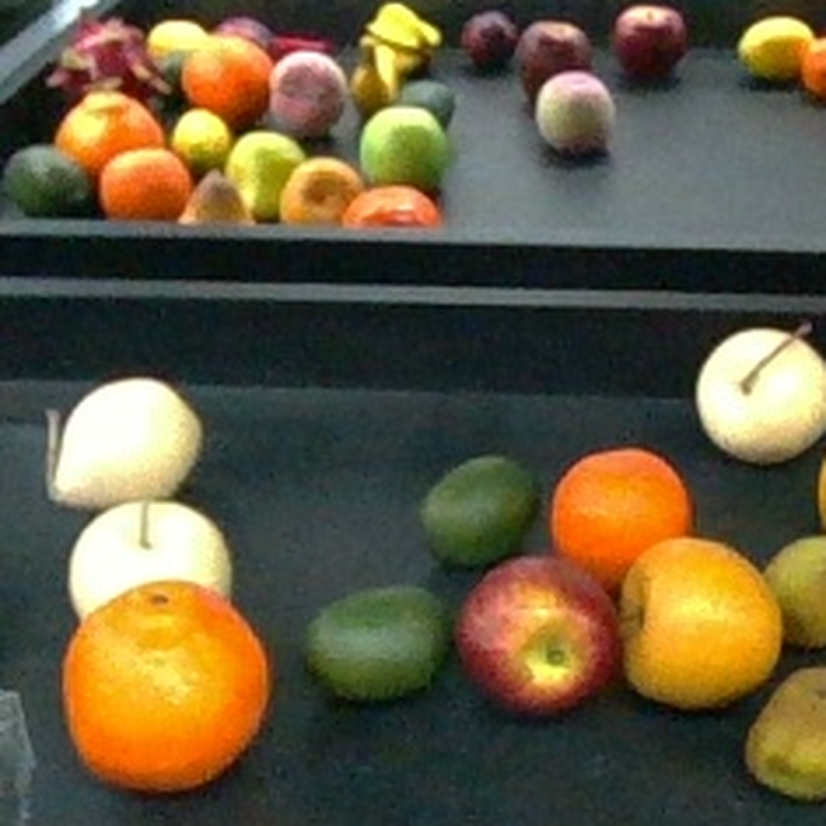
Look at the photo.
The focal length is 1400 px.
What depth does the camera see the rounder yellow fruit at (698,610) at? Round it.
Roughly 69 cm from the viewpoint.

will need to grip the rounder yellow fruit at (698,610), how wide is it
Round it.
My estimate is 8 cm.

